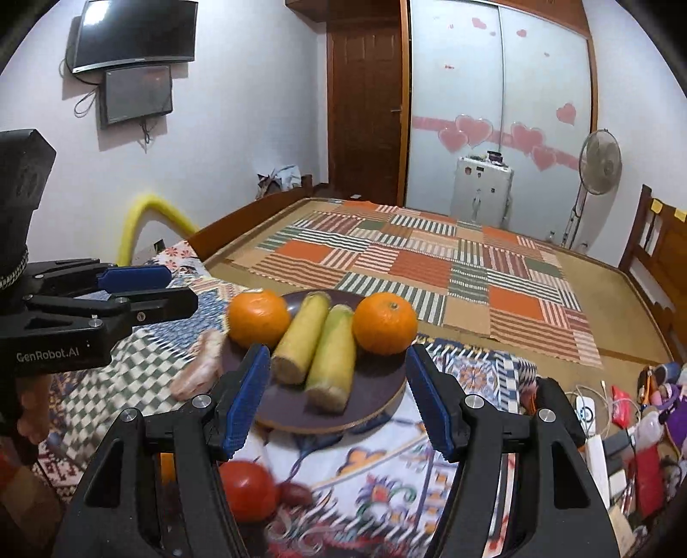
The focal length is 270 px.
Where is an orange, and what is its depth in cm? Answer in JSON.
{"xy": [385, 320], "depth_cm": 23.3}
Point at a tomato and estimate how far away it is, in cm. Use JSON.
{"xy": [251, 492], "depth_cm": 12.1}
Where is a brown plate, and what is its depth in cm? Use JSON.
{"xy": [380, 376], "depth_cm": 24.0}
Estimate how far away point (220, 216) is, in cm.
162.3
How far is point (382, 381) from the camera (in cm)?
23.2
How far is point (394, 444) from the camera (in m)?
0.19
